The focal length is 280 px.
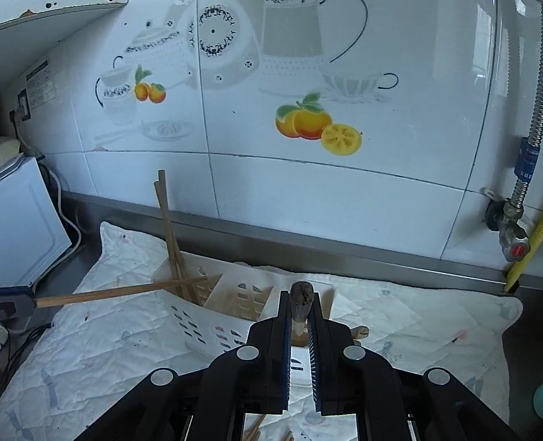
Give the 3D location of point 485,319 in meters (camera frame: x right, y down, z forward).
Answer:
(0.315, 0.146, 0.297)

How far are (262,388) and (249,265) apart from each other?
348mm

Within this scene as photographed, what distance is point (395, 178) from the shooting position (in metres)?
0.290

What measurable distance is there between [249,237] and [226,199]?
0.216 feet

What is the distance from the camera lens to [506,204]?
22.1 cm

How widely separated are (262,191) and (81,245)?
1.754 feet

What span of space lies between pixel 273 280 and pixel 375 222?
150 millimetres

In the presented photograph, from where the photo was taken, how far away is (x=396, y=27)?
0.652 ft

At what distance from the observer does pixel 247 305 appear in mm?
320

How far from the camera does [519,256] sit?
0.197 m

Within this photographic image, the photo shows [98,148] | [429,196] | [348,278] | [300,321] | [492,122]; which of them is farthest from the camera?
[98,148]

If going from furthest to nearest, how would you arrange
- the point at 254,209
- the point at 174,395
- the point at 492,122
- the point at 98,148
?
the point at 98,148
the point at 254,209
the point at 492,122
the point at 174,395

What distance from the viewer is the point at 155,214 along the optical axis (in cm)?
44.9

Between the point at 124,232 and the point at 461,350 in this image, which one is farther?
the point at 124,232

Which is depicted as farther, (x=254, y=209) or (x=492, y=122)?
(x=254, y=209)

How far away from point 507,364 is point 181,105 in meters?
0.616

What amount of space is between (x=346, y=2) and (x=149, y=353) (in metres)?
0.505

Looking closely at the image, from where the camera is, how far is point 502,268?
28.5 cm

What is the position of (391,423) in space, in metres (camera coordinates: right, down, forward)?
(0.027, 0.047, 0.046)

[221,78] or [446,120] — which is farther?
[221,78]

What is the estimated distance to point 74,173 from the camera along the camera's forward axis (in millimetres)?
523

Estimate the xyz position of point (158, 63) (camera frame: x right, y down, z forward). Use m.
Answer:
(-0.158, -0.213, 0.308)

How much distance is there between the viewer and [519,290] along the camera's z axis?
261 millimetres
